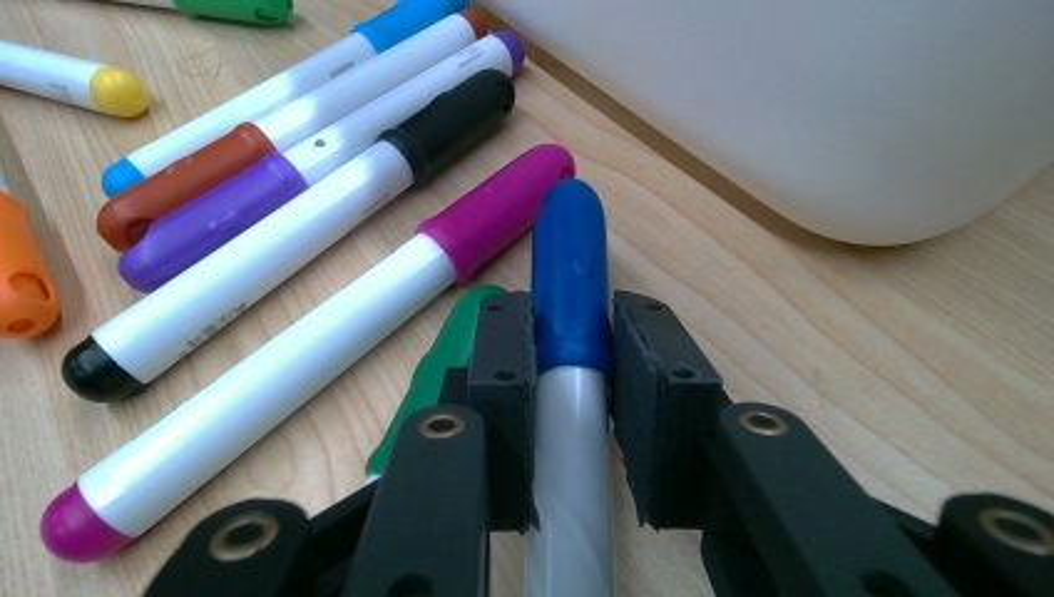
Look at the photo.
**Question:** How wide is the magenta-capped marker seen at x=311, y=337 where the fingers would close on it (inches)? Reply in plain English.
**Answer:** 0.6 inches, roughly.

